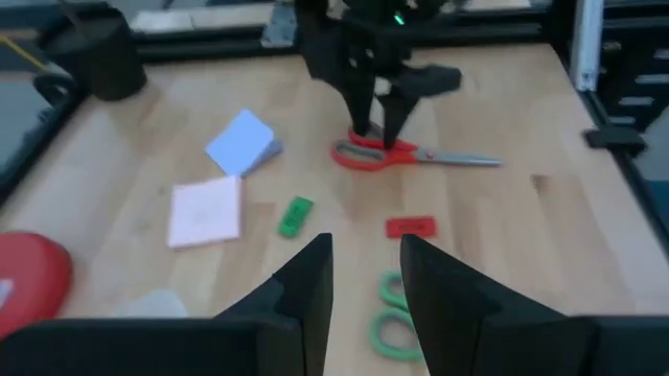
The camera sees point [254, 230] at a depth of 36.1 cm.
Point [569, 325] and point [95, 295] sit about 40.9 cm from each other.
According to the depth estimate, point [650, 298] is 28.2 cm from the camera.
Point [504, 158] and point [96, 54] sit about 53.9 cm from each other.
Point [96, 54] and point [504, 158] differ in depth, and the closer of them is point [504, 158].
